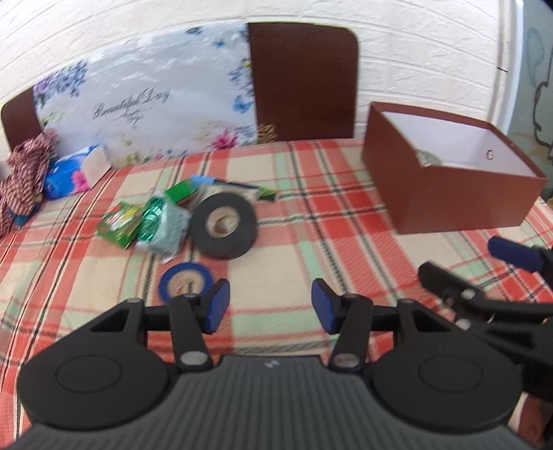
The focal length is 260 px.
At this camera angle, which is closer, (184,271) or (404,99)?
(184,271)

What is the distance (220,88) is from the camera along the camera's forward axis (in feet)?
1.393

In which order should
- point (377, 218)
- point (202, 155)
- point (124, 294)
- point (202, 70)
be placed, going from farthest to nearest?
point (202, 155) > point (202, 70) > point (377, 218) > point (124, 294)

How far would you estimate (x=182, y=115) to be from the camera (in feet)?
1.465

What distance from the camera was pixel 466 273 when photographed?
0.239m

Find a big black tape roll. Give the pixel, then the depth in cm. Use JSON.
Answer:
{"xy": [224, 225], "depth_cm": 28.4}

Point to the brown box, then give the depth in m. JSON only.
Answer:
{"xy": [449, 200], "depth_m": 0.250}

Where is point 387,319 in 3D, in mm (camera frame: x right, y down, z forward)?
(44, 36, 85)

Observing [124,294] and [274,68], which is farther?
[274,68]

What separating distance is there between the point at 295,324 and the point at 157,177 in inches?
13.45

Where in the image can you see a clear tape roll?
(427, 159)

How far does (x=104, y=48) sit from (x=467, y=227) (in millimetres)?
695

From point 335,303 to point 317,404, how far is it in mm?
61

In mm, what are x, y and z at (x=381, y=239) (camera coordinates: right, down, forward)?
(136, 18, 293)

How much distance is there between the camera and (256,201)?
348mm

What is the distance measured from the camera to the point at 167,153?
492mm

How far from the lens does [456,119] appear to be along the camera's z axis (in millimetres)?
351

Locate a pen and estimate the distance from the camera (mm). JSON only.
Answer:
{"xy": [235, 185], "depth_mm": 358}

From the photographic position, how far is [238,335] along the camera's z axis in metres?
0.213

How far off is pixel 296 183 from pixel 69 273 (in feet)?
1.153

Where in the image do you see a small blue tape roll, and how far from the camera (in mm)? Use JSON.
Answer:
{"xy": [184, 282], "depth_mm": 240}

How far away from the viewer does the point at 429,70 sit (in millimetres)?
438
